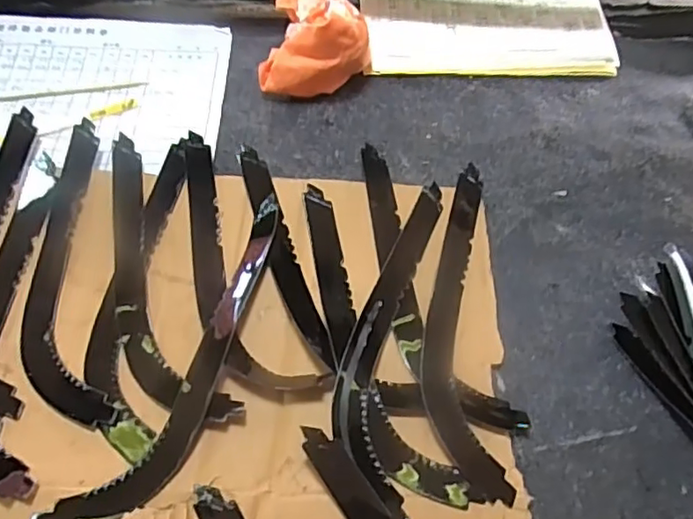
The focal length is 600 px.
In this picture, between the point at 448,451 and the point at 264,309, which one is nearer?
the point at 448,451

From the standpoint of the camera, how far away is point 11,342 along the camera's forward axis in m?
0.353

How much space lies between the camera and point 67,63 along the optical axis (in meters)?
0.485

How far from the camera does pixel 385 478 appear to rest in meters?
0.302

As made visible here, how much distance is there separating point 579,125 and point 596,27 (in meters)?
0.120

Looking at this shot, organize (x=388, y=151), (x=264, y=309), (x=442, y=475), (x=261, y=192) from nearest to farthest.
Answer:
1. (x=442, y=475)
2. (x=264, y=309)
3. (x=261, y=192)
4. (x=388, y=151)

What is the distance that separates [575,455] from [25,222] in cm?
35.8

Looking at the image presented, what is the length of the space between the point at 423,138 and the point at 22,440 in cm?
31.7

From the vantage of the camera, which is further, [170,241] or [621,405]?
[170,241]

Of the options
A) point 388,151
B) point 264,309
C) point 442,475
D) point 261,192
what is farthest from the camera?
point 388,151

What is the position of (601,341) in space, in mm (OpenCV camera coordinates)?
(153, 49, 352)

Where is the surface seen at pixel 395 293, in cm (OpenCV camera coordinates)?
(3.0, 2.0, 35.7)

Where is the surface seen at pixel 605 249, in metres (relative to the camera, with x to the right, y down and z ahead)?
(0.171, -0.007, 0.387)

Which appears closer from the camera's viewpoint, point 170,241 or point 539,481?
point 539,481

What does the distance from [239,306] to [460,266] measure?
0.448 ft

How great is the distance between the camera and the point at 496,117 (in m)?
0.458

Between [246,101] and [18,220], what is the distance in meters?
0.178

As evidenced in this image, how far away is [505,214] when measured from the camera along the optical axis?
1.324 ft

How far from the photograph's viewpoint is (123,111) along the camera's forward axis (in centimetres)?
45.9

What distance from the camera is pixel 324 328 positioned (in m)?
0.345

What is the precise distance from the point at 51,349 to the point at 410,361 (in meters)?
0.203

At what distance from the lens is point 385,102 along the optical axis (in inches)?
18.46

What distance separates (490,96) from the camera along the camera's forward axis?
473 mm
